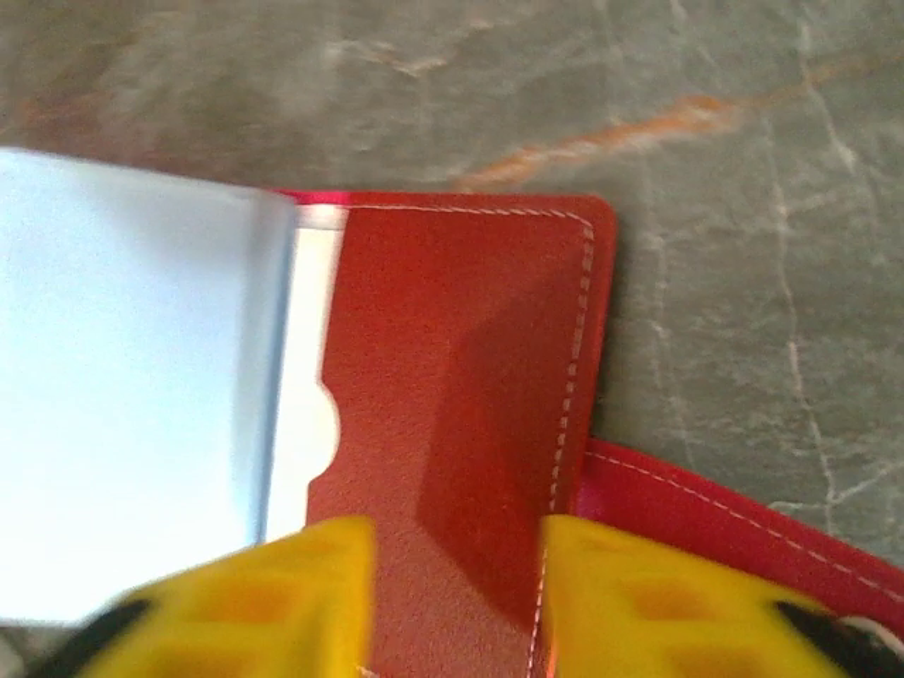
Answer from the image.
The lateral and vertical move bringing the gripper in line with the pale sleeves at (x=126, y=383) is seven centimetres to the left and one centimetre up.
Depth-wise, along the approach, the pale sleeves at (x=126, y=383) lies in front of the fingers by three centimetres.
